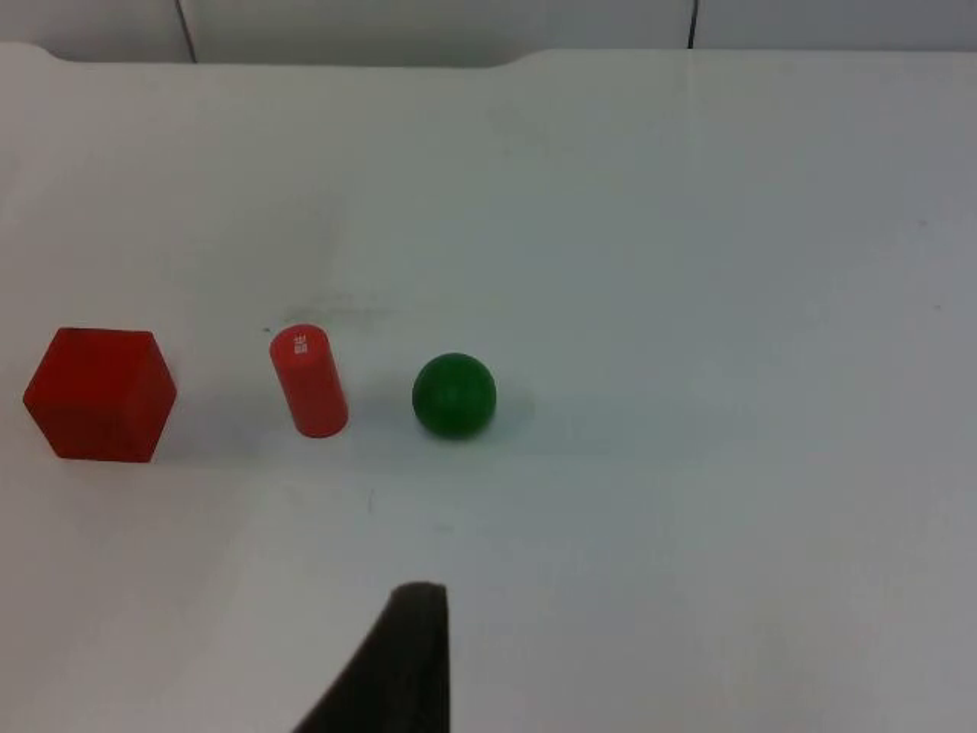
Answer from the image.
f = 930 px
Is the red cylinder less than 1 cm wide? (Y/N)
N.
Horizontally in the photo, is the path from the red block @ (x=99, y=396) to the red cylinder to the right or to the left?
right
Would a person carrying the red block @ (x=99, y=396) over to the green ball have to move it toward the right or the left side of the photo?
right
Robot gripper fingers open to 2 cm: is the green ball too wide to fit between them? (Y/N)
Y.
